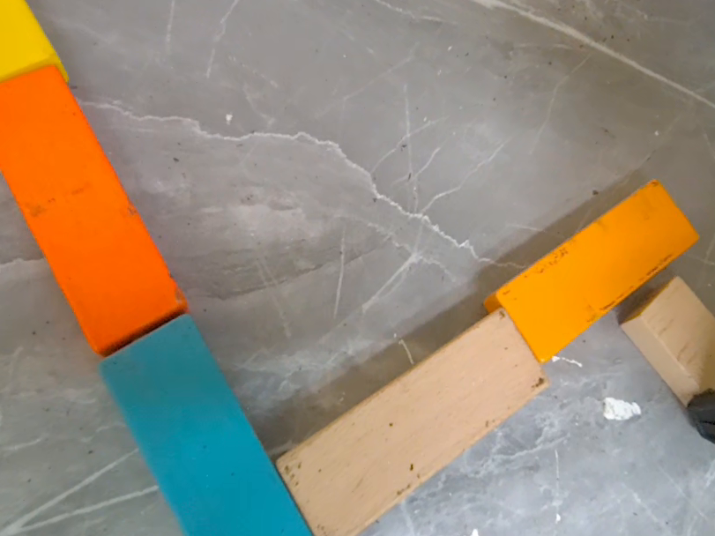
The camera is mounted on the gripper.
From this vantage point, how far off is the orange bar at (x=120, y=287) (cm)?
18.0 cm
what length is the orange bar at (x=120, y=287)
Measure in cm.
9.0 cm
